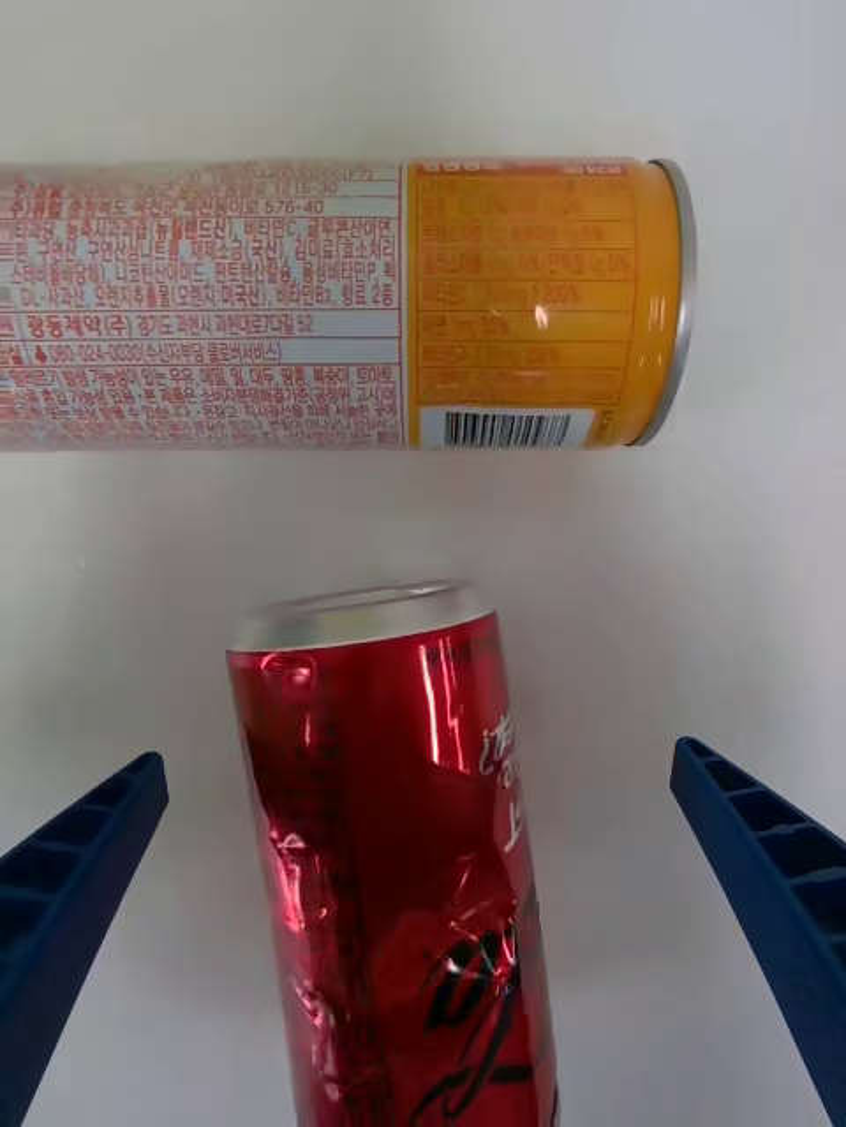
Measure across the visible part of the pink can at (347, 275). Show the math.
Real size ≈ 4.7 cm
Opposite edges: (347, 164), (347, 446)
Apparent size = 446 − 164 = 282 px
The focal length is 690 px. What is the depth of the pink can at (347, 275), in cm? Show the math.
Depth = focal length × real size ÷ apparent size = 690 × 4.7 ÷ 282 = 11.5 cm
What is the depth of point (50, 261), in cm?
10.7
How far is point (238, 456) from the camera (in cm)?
16.2
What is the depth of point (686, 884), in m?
0.17
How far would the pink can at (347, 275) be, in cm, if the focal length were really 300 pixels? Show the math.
Depth = focal length × real size ÷ apparent size = 300 × 4.7 ÷ 282 = 5.0 cm
